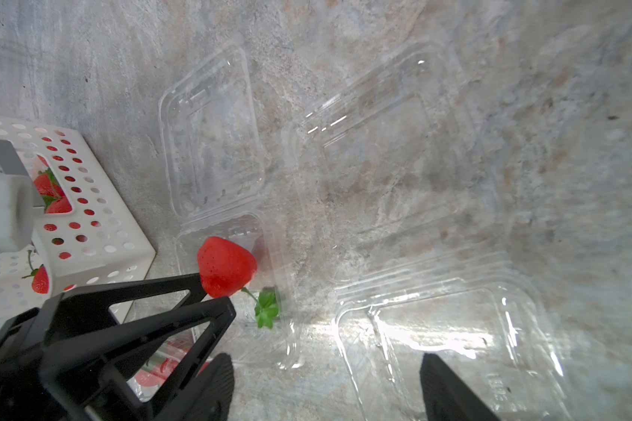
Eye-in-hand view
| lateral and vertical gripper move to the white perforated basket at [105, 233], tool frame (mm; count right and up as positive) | -221, -29 |
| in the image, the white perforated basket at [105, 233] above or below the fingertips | above |
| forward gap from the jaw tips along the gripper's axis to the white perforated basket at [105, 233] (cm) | 15.0 |
